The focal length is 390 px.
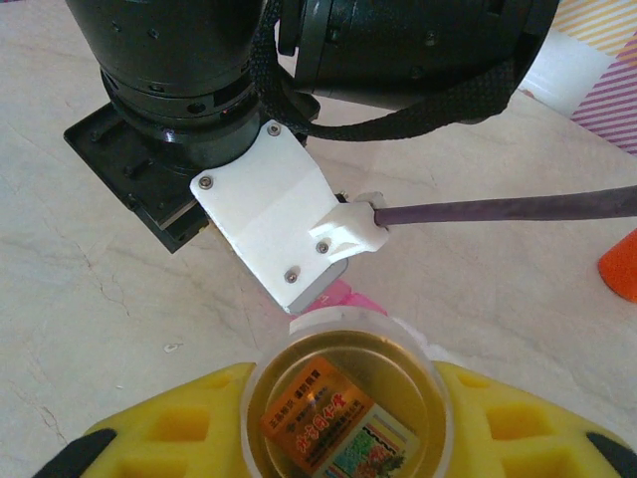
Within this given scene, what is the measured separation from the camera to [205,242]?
11.85 inches

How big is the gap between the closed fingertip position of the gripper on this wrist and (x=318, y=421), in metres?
0.027

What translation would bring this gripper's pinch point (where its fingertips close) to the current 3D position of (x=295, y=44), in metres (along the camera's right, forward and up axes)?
(-0.007, 0.017, 0.090)

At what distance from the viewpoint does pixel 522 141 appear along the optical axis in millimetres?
452

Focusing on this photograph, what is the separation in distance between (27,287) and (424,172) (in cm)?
34.4

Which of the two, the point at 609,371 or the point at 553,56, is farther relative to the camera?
the point at 553,56

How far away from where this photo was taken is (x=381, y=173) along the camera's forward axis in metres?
0.381

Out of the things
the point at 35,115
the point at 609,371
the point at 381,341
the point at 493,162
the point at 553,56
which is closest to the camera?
the point at 381,341

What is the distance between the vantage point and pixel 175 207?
0.173 m

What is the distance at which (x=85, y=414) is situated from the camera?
0.217 meters

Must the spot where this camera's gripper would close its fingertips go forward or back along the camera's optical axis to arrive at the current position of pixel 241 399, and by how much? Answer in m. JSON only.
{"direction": "back", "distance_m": 0.020}

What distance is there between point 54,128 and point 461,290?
0.384 m

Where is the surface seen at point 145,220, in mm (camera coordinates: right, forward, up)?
(-81, 187, 9)

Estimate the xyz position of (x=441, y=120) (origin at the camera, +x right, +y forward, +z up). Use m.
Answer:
(0.035, 0.107, 0.033)

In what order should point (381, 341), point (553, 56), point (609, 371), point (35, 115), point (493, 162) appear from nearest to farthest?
1. point (381, 341)
2. point (609, 371)
3. point (35, 115)
4. point (493, 162)
5. point (553, 56)

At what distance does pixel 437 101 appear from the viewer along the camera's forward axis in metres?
0.103

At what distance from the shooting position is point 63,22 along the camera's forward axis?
46.9cm

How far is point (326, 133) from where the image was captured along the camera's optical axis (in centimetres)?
12.4

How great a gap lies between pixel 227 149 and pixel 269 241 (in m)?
0.042

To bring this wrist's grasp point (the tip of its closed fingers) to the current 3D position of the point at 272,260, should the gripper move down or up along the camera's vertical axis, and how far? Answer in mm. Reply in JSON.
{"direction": "up", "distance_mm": 26}

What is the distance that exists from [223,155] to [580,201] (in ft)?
0.409

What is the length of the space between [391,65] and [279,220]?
86 millimetres

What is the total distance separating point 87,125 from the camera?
6.84 inches

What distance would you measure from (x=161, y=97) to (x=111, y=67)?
15 mm

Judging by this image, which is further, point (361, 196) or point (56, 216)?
point (56, 216)

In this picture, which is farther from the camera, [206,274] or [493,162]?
[493,162]

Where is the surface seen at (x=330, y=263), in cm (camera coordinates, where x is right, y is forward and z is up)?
(0.8, 18.1, -1.1)
